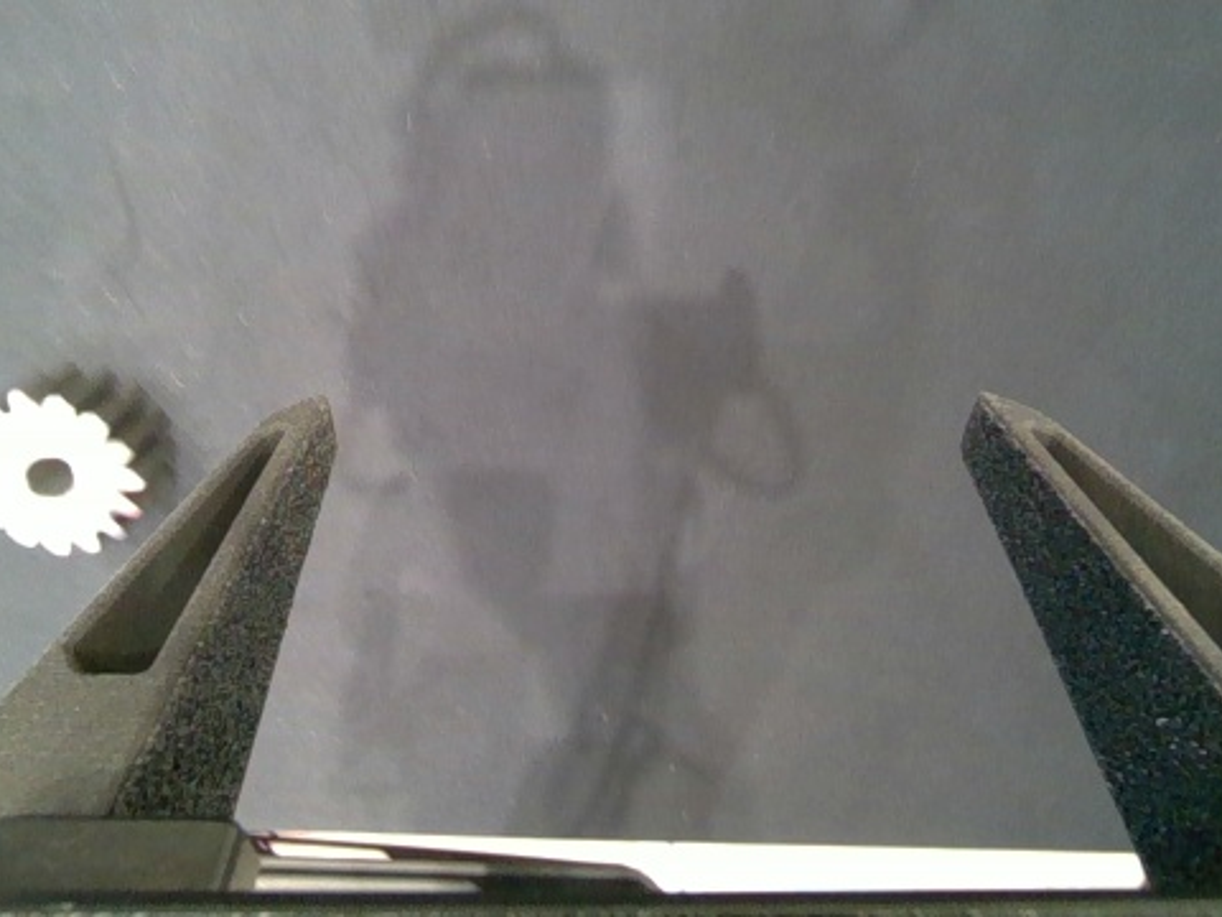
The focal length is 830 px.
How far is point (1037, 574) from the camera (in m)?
0.107
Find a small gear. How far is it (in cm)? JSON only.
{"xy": [62, 462], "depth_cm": 25.1}
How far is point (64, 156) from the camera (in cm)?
23.3
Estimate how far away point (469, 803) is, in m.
0.347
